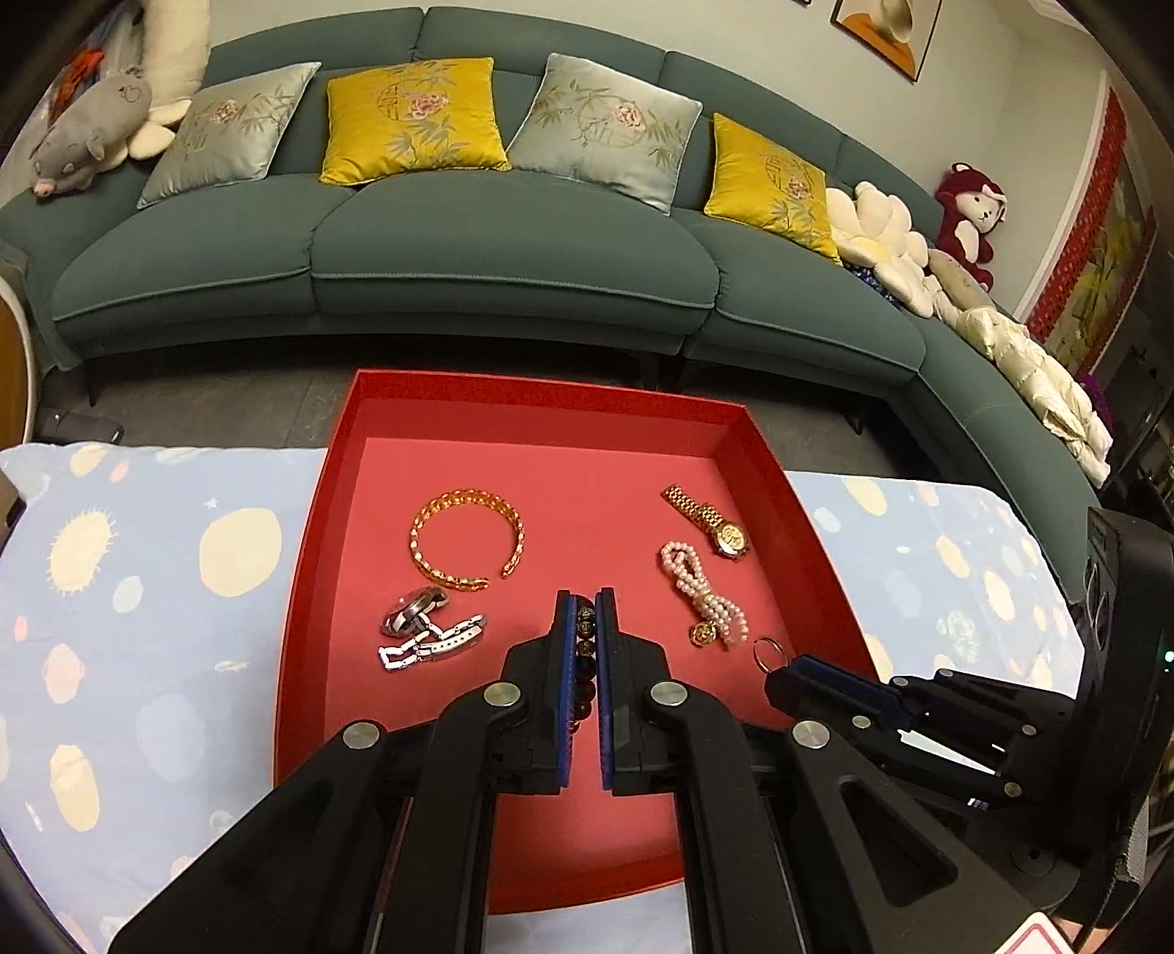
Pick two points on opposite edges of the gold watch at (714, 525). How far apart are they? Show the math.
Physical size: about 6.0 cm
Opposite edges: (674, 484), (743, 554)
Size in the image = sqrt((743 - 674)^2 + (554 - 484)^2) = 98 px
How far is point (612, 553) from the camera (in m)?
0.240
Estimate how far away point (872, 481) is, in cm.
35.7
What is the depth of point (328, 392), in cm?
80.1
